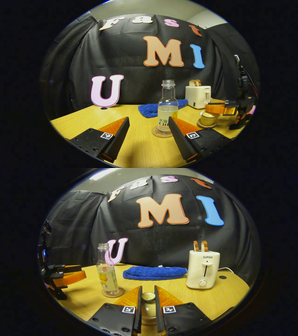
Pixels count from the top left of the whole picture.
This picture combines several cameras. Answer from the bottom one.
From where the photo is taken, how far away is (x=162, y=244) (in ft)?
1.769

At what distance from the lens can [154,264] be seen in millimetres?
613

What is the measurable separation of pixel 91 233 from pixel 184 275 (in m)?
1.257

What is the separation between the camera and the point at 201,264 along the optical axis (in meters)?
0.221

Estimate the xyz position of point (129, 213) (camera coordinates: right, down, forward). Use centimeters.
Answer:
(-18.3, -41.6, 57.3)

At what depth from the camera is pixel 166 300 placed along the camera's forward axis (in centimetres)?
8.3

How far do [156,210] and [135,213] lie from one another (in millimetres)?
187

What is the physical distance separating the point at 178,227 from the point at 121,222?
1.676 feet

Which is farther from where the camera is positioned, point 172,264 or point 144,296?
point 172,264

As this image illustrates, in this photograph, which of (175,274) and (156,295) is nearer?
(156,295)

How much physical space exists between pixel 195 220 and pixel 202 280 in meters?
0.429

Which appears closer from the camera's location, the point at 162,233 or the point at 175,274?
the point at 175,274

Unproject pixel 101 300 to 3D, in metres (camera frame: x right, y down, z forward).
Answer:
(-0.160, 0.176, 0.164)

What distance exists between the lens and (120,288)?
25.7cm

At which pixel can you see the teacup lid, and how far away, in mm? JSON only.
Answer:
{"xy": [148, 296], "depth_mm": 109}

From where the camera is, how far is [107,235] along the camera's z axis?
740 mm

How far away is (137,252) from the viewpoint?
638 mm

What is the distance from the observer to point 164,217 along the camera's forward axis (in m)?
0.470
